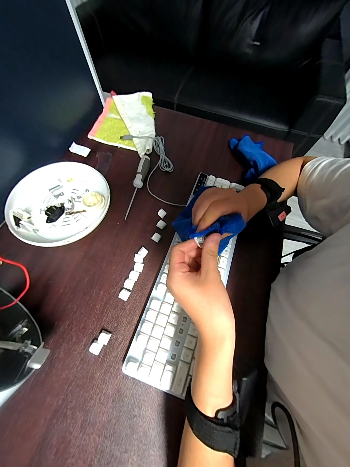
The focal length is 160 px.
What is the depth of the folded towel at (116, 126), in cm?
48.5
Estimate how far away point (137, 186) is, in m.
0.38
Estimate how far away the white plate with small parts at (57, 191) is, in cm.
36.5
